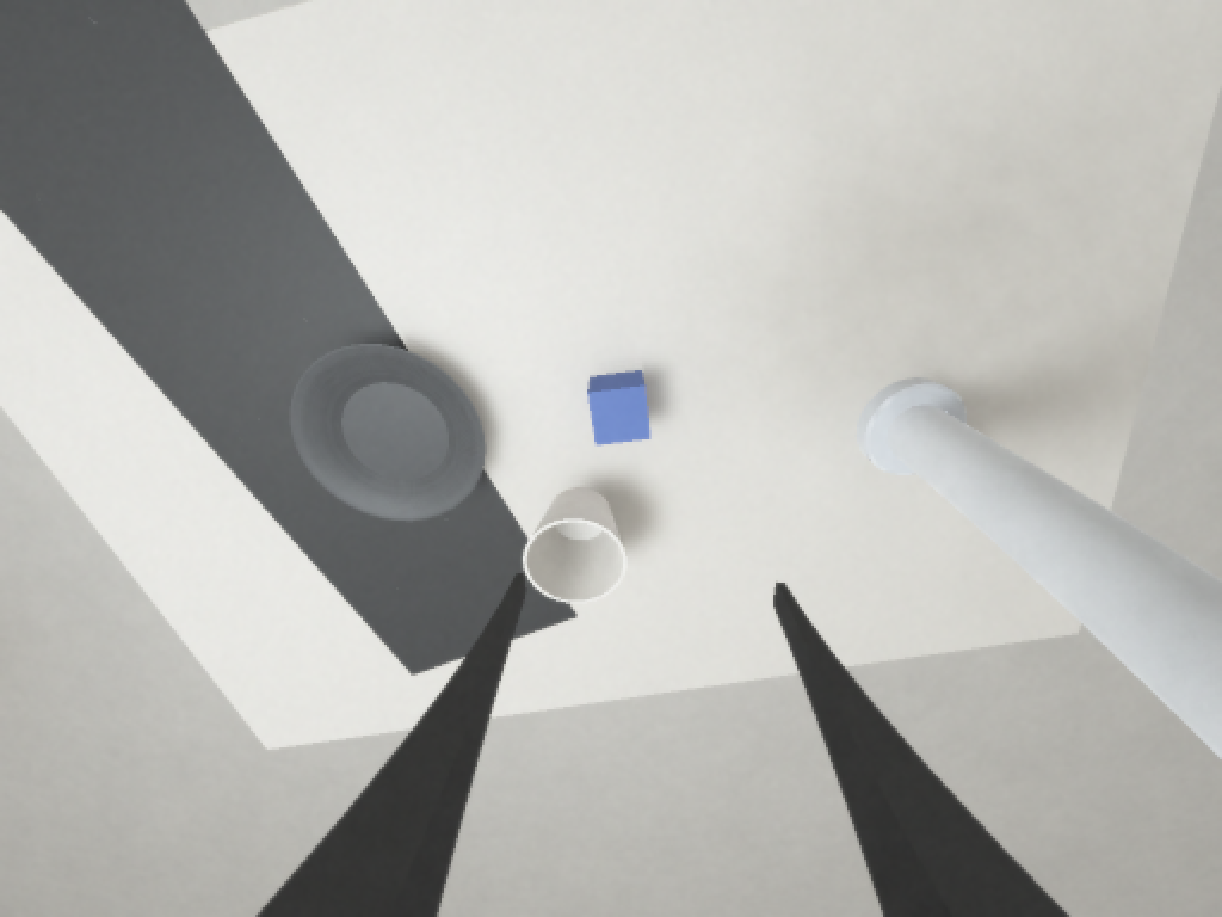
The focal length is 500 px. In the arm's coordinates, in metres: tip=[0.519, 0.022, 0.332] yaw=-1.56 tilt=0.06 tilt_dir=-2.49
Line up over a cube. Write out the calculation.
Cube: at (619, 407)
Going straight down, the gripper lands at: (626, 370)
Error right in the picture ~ -0.007 m
Error up in the picture ~ -0.018 m
Picture right, in the arm's axes = (cos(yaw), sin(yaw)) = (cos(-1.56), sin(-1.56)) = (0.011, -1.000)
Picture up, in the arm's axes = (-sin(yaw), cos(yaw)) = (1.000, 0.011)
Move = error right * picture right + error up * picture up = -0.007 * (0.011, -1.000) + (-0.018) * (1.000, 0.011) = (-0.018, 0.007) m
Target = tip + move = (0.519, 0.022) + (-0.018, 0.007) = (0.501, 0.029) m
Distance to move = sqrt((-0.018)**2 + 0.007**2) = 0.019 m
Lined up already (within 0.02 m)? 0.019 < 0.02, so yes
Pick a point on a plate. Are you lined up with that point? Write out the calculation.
Plate: at (387, 433)
Going straight down, the gripper lands at: (626, 370)
Error right in the picture ~ -0.224 m
Error up in the picture ~ -0.063 m
Picture right, in the arm's axes = (cos(yaw), sin(yaw)) = (cos(-1.56), sin(-1.56)) = (0.011, -1.000)
Picture up, in the arm's axes = (-sin(yaw), cos(yaw)) = (1.000, 0.011)
Move = error right * picture right + error up * picture up = -0.224 * (0.011, -1.000) + (-0.063) * (1.000, 0.011) = (-0.065, 0.223) m
Target = tip + move = (0.519, 0.022) + (-0.065, 0.223) = (0.454, 0.245) m
Distance to move = sqrt((-0.065)**2 + 0.223**2) = 0.232 m
Lined up (within 0.02 m)? 0.232 >= 0.02, so no
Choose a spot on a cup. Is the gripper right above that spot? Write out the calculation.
Cup: at (576, 548)
Going straight down, the gripper lands at: (626, 370)
Error right in the picture ~ -0.047 m
Error up in the picture ~ -0.183 m
Picture right, in the arm's axes = (cos(yaw), sin(yaw)) = (cos(-1.56), sin(-1.56)) = (0.011, -1.000)
Picture up, in the arm's axes = (-sin(yaw), cos(yaw)) = (1.000, 0.011)
Move = error right * picture right + error up * picture up = -0.047 * (0.011, -1.000) + (-0.183) * (1.000, 0.011) = (-0.184, 0.045) m
Target = tip + move = (0.519, 0.022) + (-0.184, 0.045) = (0.335, 0.067) m
Distance to move = sqrt((-0.184)**2 + 0.045**2) = 0.189 m
Lined up (within 0.02 m)? 0.189 >= 0.02, so no
